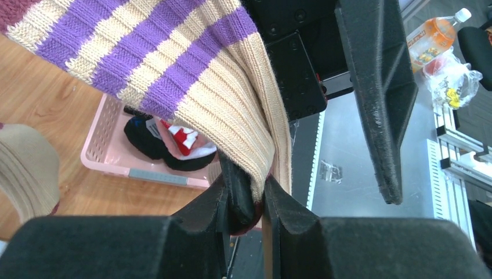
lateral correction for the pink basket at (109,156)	Left
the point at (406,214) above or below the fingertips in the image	Below
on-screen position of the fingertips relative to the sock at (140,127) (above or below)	Below
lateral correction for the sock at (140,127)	Left
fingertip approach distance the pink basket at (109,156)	16.3 cm
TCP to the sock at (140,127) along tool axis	20.3 cm
